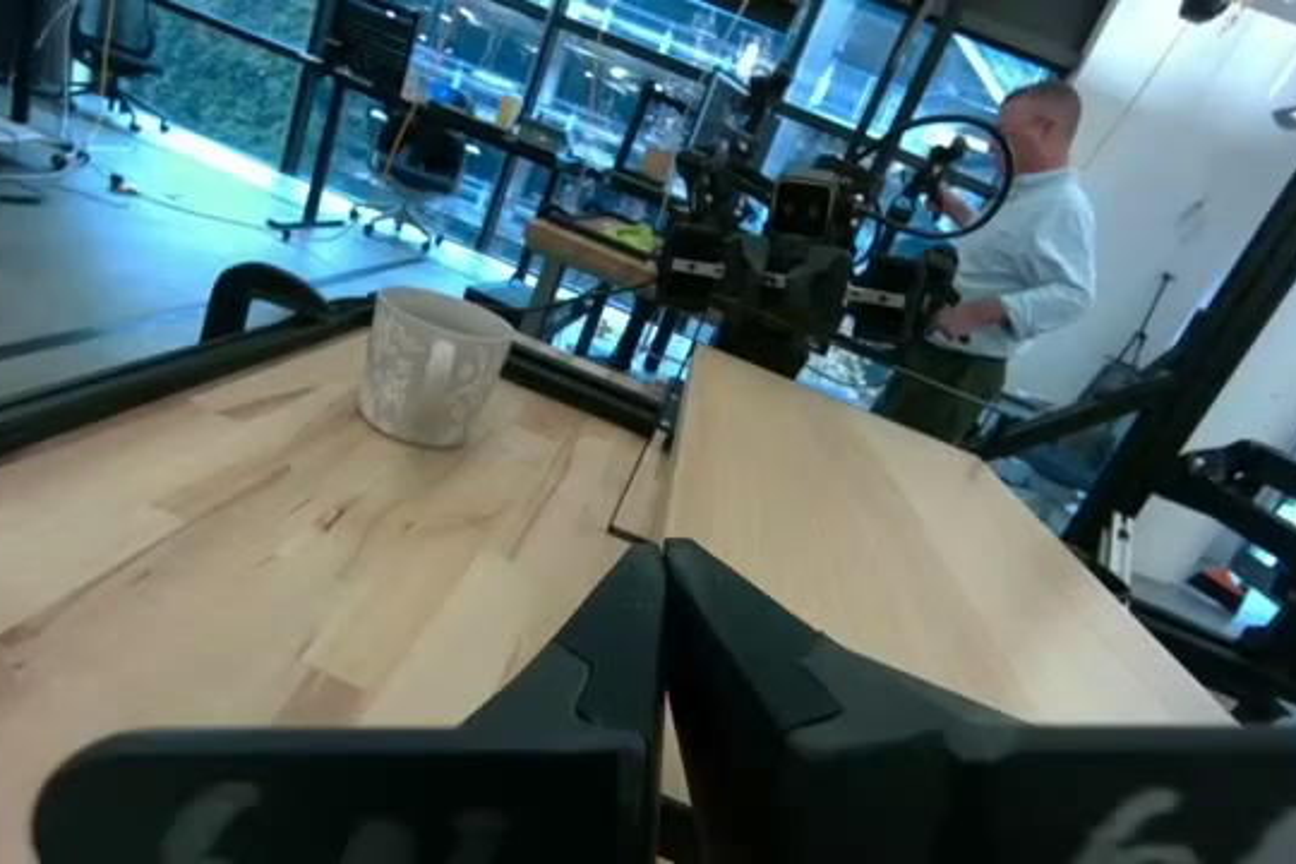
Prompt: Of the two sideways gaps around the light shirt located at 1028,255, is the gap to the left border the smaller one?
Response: no

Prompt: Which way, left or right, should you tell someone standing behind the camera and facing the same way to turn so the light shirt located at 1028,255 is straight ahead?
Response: right

